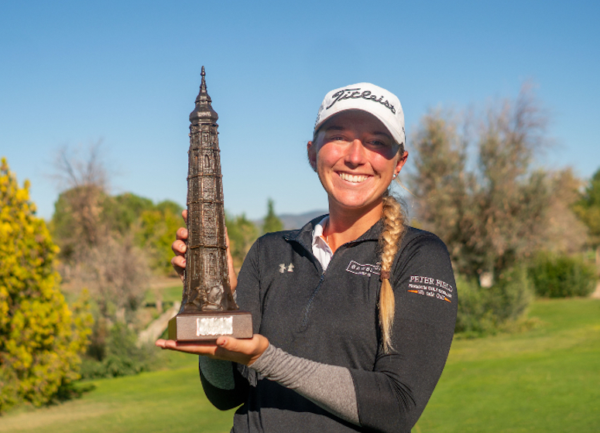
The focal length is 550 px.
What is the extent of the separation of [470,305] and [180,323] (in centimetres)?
1820

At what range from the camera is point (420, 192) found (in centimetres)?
2011

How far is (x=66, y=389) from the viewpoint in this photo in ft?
38.9

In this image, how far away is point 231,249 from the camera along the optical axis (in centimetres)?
3791

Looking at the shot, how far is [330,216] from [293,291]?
0.44 m

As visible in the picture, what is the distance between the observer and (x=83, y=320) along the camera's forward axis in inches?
444

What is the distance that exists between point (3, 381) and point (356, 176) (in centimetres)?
958

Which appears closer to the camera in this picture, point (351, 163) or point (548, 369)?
point (351, 163)

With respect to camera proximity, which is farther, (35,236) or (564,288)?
(564,288)

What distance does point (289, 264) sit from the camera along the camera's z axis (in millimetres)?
2486

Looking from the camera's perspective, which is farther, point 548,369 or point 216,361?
point 548,369

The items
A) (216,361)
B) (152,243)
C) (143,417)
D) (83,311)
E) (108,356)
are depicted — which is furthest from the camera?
(152,243)

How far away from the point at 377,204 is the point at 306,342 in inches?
28.5

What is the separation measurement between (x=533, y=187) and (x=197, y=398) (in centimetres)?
1404

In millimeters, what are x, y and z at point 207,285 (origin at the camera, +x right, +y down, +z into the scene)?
(-372, 277, 2211)

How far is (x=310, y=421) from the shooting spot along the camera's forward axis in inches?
83.6

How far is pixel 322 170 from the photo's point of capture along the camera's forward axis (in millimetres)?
2482

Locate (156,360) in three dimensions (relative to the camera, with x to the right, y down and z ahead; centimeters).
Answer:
(-418, 421, 1611)

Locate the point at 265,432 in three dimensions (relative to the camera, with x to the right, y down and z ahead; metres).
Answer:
(-0.14, 0.85, 2.17)

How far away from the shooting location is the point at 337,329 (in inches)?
85.9

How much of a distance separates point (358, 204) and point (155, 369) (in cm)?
1480

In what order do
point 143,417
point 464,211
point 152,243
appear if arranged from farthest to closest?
point 152,243 > point 464,211 > point 143,417

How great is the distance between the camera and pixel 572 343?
1544 cm
